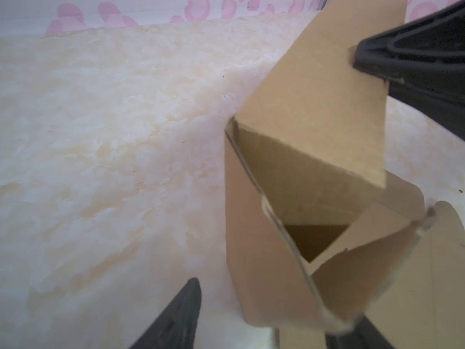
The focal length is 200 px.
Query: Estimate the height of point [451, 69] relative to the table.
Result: Approx. 6.7in
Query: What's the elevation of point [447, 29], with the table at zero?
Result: Approx. 6.8in
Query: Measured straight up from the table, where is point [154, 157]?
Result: Approx. 0.0in
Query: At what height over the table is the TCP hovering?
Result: Approx. 3.5in
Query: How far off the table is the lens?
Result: Approx. 7.7in
